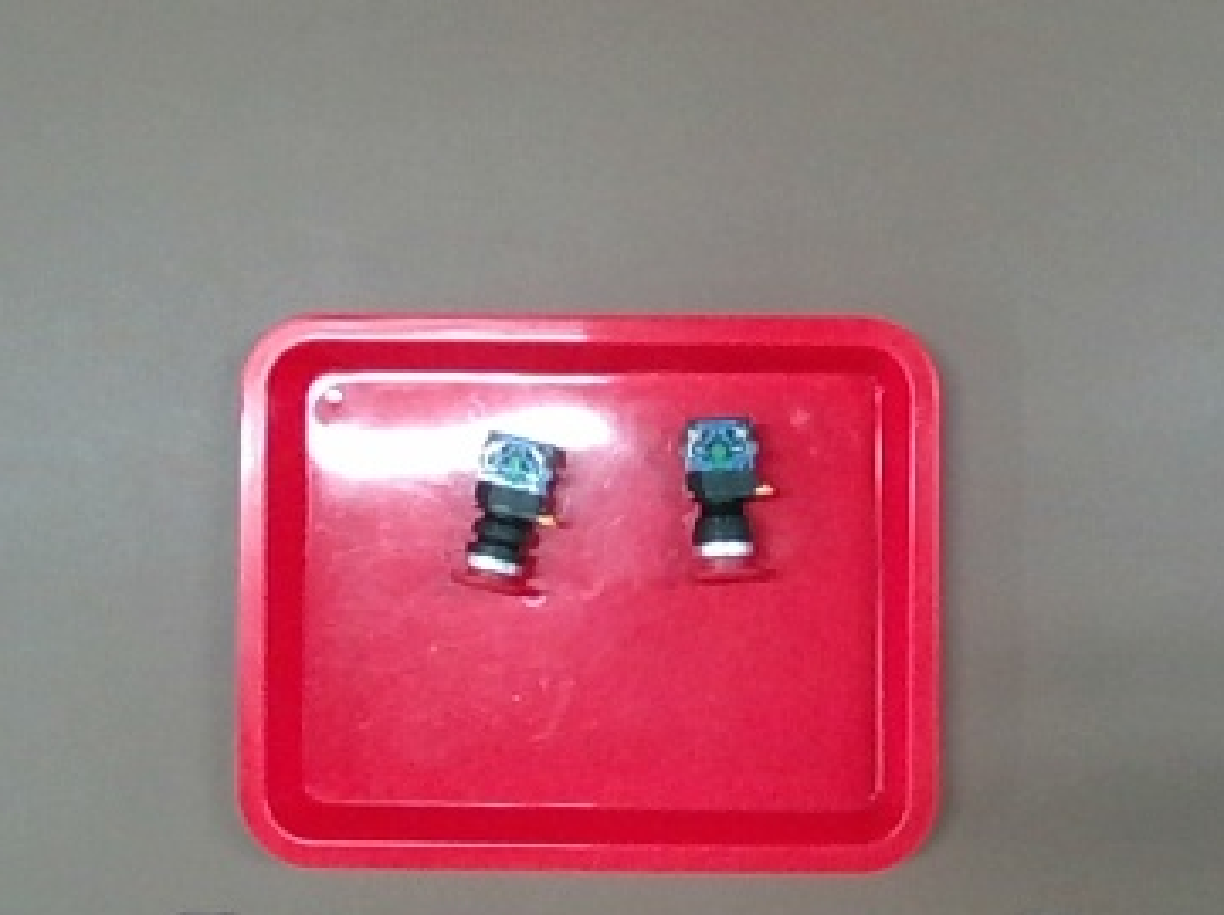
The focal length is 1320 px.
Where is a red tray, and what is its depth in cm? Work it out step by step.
Position in the image: (398, 726)
Edge pixels: (242, 594), (940, 594)
Apparent span = 940 - 242 = 698 px
Physical span: about 33.4 cm
Depth = focal length * physical span / apparent span = 1320 * 33.4 / 698 = 63.2 cm
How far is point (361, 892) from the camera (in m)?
0.653
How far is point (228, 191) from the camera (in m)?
0.658
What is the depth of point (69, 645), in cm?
65.5
